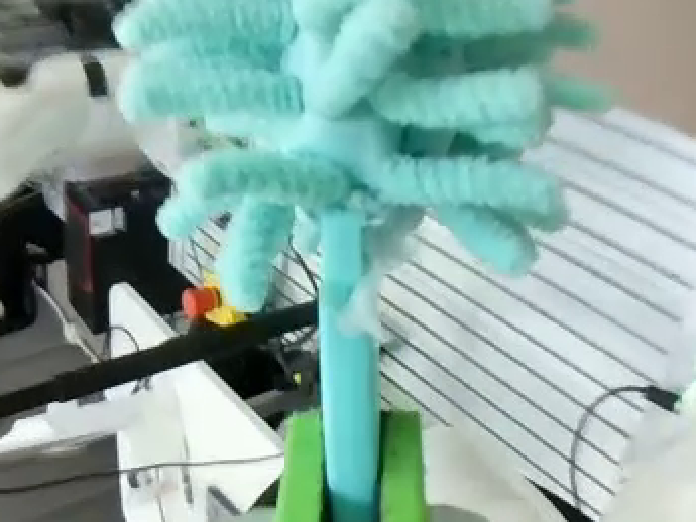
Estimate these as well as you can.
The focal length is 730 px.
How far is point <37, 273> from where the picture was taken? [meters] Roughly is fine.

2.88 m

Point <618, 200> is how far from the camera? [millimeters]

558 mm

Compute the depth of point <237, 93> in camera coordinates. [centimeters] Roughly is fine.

11 cm

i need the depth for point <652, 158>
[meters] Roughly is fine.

0.53 m

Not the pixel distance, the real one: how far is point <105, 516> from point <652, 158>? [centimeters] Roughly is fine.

310 cm

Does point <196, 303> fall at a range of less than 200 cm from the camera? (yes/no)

yes

